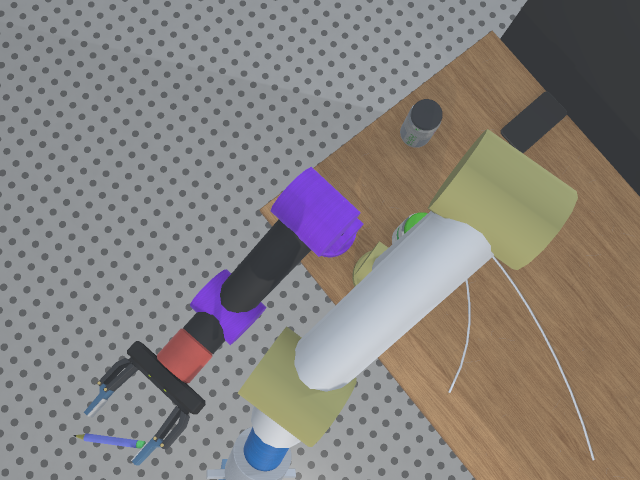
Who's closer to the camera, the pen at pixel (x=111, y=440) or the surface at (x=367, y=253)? That would be the pen at pixel (x=111, y=440).
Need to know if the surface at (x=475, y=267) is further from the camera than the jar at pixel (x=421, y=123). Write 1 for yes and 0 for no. 0
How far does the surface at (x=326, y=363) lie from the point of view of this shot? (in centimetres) 53.9 centimeters.
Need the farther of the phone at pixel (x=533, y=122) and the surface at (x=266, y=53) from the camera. That's the surface at (x=266, y=53).
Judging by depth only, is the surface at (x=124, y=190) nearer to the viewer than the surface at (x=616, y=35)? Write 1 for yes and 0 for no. 0
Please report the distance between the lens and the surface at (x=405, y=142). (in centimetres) About 123.8 centimeters from the camera.
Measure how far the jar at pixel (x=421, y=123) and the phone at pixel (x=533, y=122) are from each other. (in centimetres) The distance is about 29.5 centimeters.
